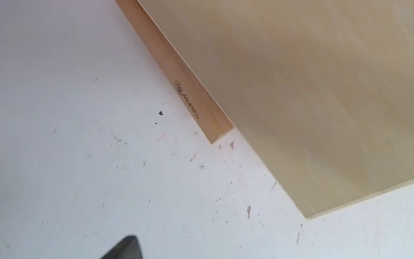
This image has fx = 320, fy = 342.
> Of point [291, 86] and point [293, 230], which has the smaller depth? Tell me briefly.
Going with point [291, 86].
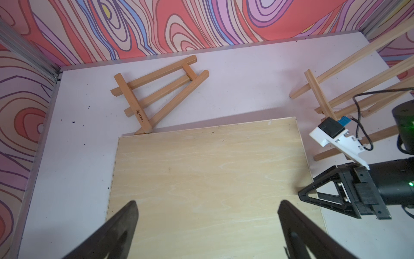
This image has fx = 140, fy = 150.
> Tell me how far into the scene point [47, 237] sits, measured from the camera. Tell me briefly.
About 32 centimeters from the camera.
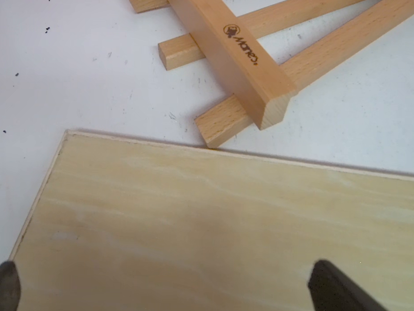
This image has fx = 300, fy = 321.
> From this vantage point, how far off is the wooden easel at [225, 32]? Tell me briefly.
I'd say 19 centimeters.
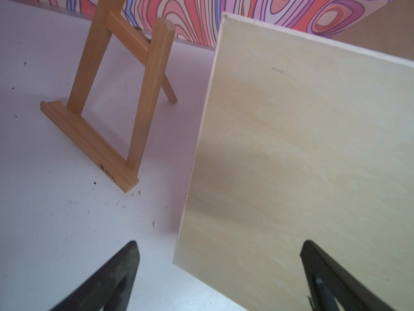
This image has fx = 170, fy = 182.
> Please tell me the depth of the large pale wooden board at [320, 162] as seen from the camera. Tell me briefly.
13 centimeters, roughly.
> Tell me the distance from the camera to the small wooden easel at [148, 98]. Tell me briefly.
The depth is 23 centimeters.
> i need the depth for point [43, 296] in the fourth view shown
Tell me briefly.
Around 27 centimeters.
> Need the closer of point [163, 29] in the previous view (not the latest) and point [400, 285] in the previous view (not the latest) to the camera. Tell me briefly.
Point [400, 285] in the previous view (not the latest) sits closer.
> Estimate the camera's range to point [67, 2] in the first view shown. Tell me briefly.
I'd say 37 centimeters.
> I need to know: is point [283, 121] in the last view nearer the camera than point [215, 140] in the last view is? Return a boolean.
true
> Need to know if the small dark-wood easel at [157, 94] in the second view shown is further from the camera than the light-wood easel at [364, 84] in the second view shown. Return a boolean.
true
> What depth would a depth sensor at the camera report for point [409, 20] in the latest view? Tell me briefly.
Around 37 centimeters.
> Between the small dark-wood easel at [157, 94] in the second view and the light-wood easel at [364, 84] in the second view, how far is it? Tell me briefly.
approx 50 centimeters
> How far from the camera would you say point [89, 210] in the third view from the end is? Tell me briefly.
Around 34 centimeters.
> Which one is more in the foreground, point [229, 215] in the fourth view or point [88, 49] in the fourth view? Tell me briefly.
Point [229, 215] in the fourth view is nearer the lens.
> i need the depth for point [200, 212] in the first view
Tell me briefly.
33 centimeters.
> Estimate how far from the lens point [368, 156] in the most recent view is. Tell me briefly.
I'd say 12 centimeters.
